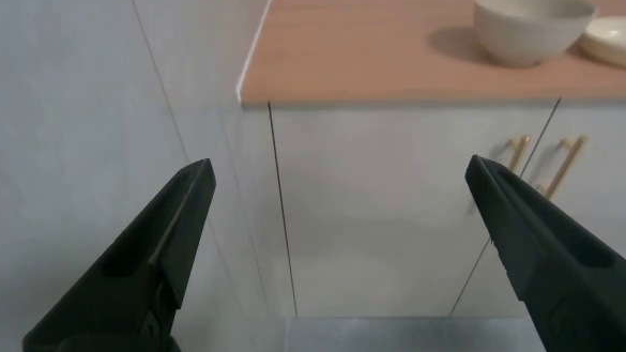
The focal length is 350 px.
Question: What depth does the camera see point [357, 274] at?
Answer: 75.6 cm

Question: camera distance: point [241, 11] less than point [582, 199]? (Y/N)
Answer: Y

Question: Say the depth of point [214, 278].
Answer: 36.7 cm

